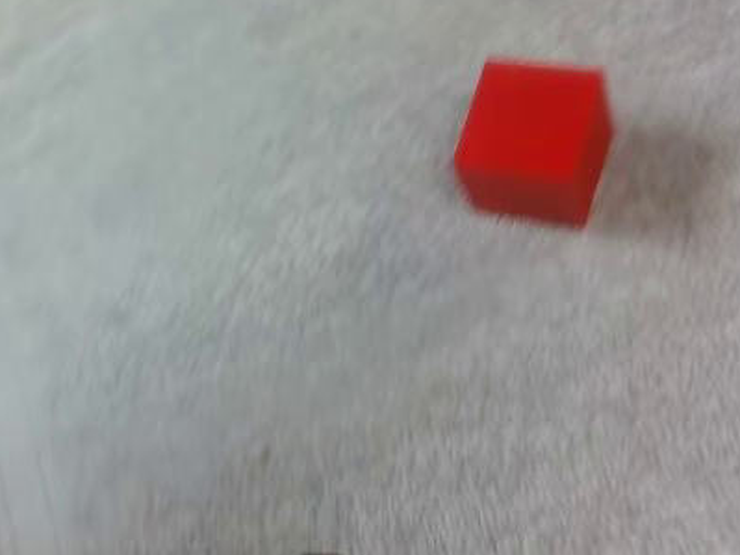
the sharp-edged red cube grasp width: 5.0 centimeters
